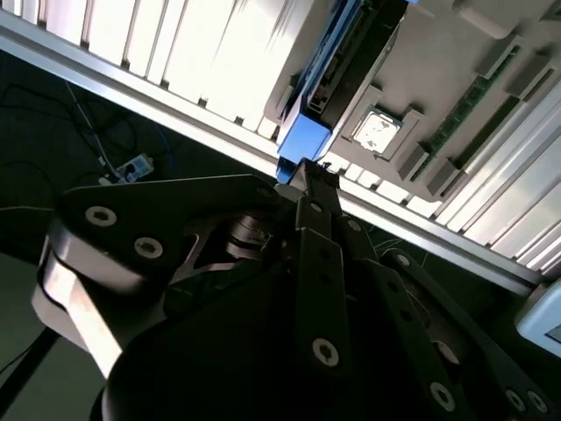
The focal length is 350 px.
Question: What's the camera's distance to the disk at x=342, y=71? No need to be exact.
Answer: 0.17 metres

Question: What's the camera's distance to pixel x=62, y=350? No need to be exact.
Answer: 1.43 metres

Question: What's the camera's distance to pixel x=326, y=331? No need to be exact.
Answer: 0.07 metres

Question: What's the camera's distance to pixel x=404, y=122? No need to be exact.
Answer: 0.32 metres

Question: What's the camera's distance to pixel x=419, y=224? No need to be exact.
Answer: 0.40 metres

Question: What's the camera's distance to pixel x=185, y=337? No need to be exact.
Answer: 0.06 metres

